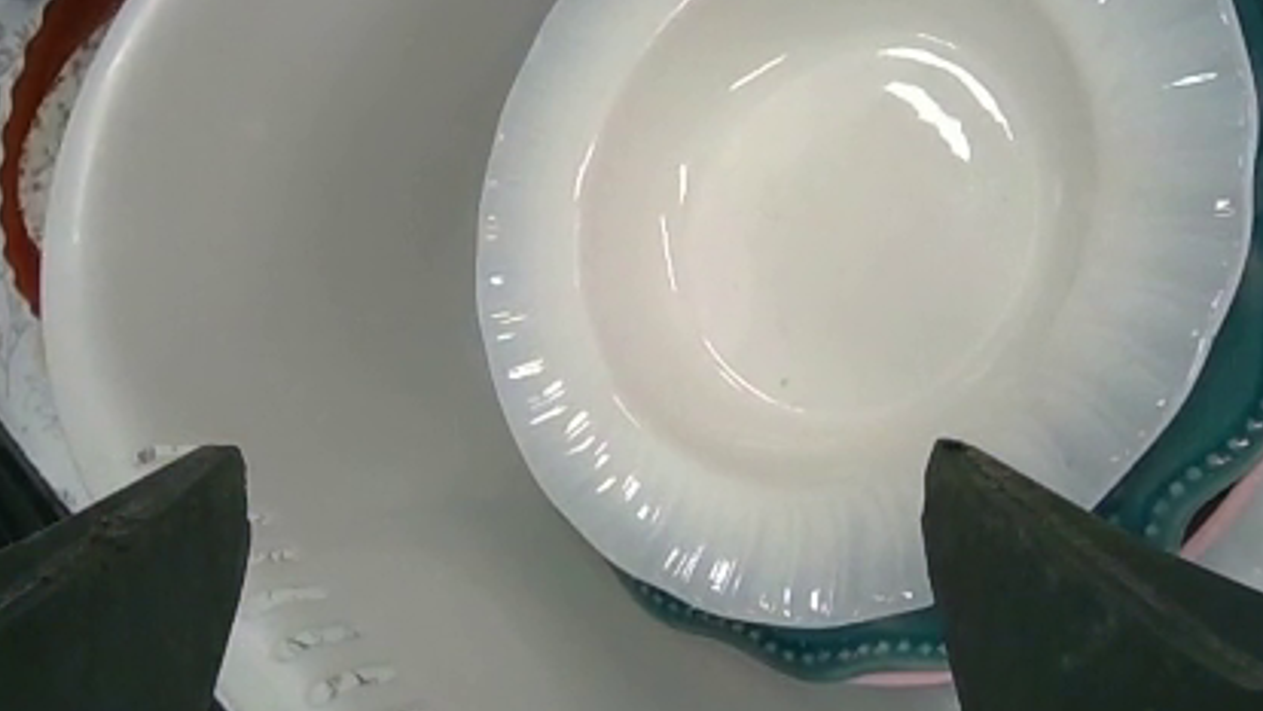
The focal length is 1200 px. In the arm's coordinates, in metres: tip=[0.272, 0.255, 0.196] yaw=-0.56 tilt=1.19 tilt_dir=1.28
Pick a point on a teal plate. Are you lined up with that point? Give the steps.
Teal plate: pixel (1249, 395)
Where the gripper would land if lowered straight down: (894, 522)
Error right in the picture ≈ 0.064 m
Error up in the picture ≈ 0.022 m
Picture right, in the arm's axes = (cos(yaw), sin(yaw)) = (cos(-0.56), sin(-0.56)) = (0.847, -0.531)
Picture up, in the arm's axes = (-sin(yaw), cos(yaw)) = (0.531, 0.847)
Move = error right * picture right + error up * picture up = 0.064 * (0.847, -0.531) + 0.022 * (0.531, 0.847) = (0.066, -0.015) m
Goal = tip + move = (0.272, 0.255) + (0.066, -0.015) = (0.338, 0.240) m
Length of the move = sqrt(0.066^2 + (-0.015)^2) = 0.068 m
Lined up (within 0.02 m)? 0.068 >= 0.02, so no
